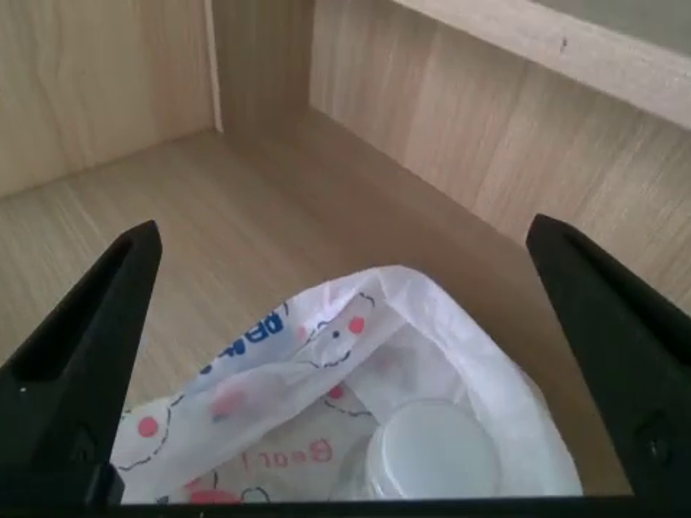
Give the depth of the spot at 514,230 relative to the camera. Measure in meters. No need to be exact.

around 0.52 meters

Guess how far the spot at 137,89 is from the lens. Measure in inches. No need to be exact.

around 20 inches

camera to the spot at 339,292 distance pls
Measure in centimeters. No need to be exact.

around 36 centimeters

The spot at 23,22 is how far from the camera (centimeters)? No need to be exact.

around 40 centimeters

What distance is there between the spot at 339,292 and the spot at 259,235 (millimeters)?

around 152 millimeters

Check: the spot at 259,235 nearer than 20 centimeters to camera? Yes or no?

no

